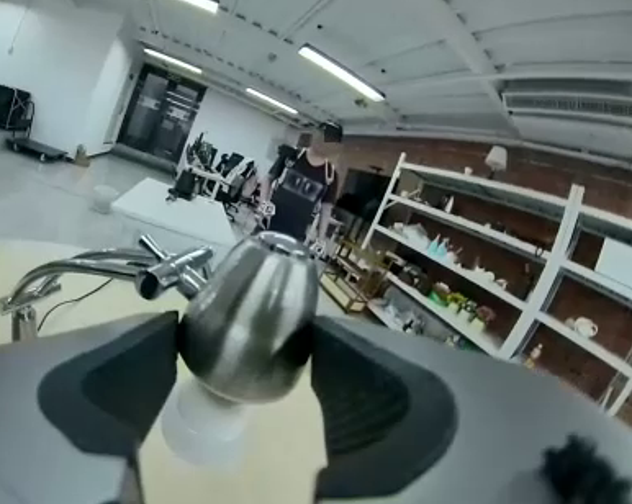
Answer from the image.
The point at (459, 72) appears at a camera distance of 219cm.
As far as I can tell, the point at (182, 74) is 345cm from the camera.
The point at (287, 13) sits 197cm from the camera.
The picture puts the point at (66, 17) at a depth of 141cm.
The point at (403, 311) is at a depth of 309cm.
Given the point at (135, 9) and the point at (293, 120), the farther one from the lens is the point at (293, 120).
